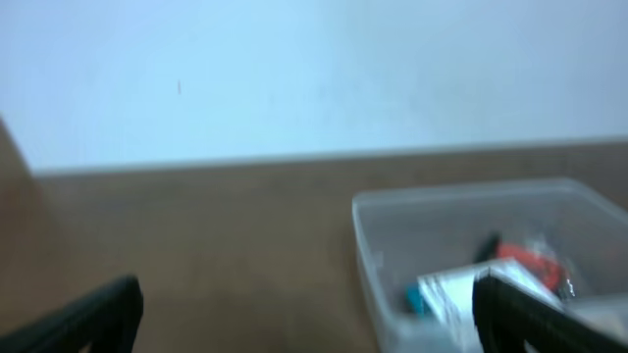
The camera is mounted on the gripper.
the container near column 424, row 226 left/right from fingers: right by 0.147 meters
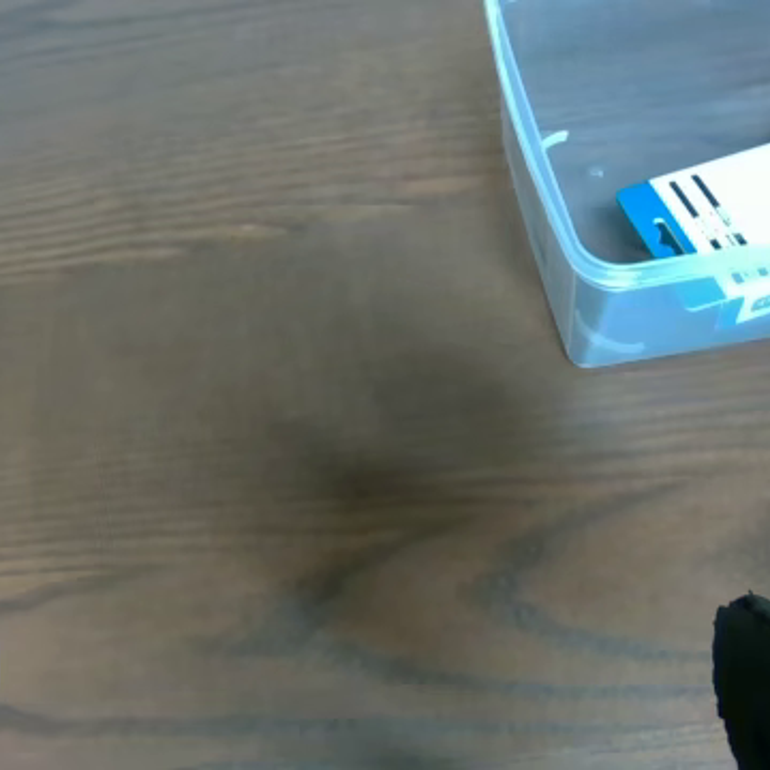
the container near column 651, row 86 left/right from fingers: right by 0.166 meters
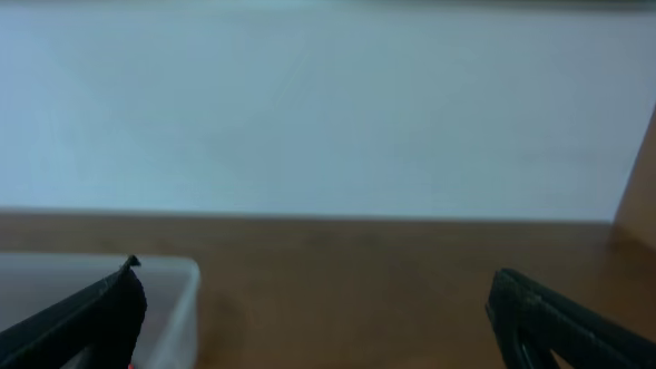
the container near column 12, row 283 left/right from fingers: left by 0.301 meters
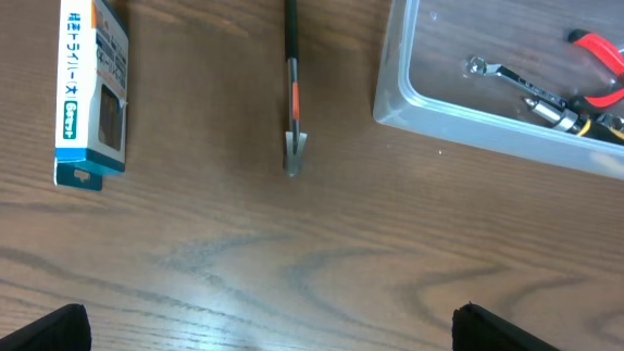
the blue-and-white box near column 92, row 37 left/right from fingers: left by 0.137 meters
